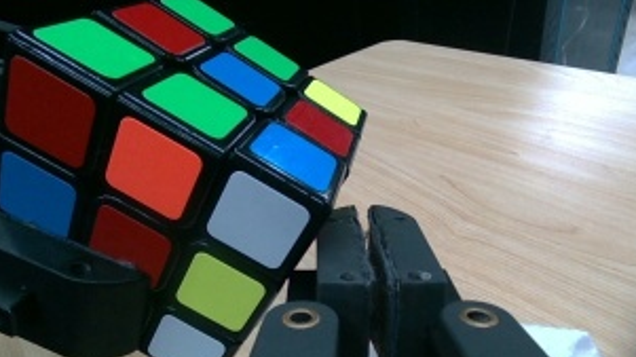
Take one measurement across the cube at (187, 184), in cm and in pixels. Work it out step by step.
True size ≈ 6.5 cm
Edges: (5, 60), (296, 259)
Apparent size = √((296 − 5)² + (259 − 60)²) = 353 px
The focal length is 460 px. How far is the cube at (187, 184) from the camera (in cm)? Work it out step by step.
Depth = focal length × true size / apparent size = 460 × 6.5 / 353 = 8.5 cm
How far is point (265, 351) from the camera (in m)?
0.063
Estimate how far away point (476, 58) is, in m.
0.519
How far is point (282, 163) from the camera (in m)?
0.096
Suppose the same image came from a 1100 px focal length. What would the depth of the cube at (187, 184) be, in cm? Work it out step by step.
Depth = focal length × true size / apparent size = 1100 × 6.5 / 353 = 20.3 cm
